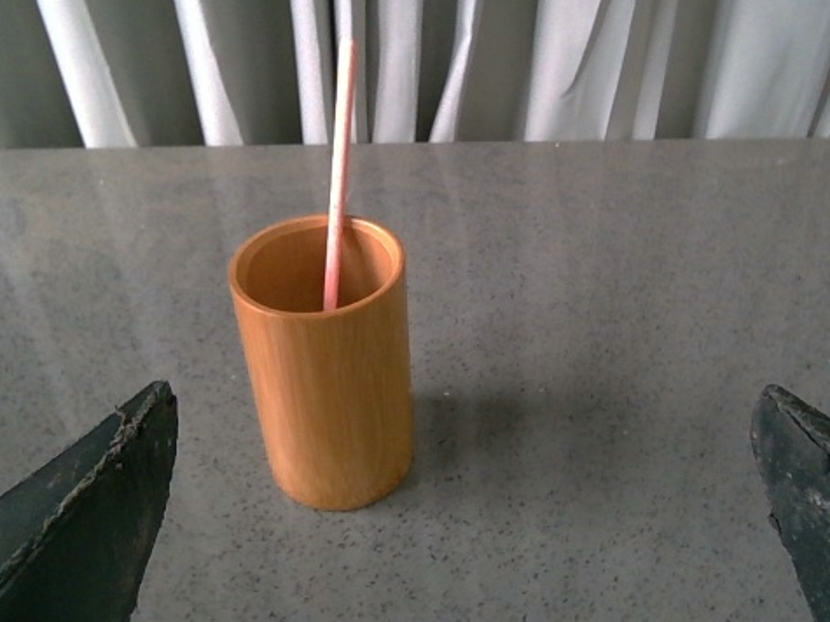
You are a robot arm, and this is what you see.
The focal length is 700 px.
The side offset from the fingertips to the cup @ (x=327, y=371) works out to 0.043 m left.
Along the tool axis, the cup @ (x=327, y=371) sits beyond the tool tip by 0.159 m.
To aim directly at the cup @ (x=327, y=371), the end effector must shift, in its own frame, down.
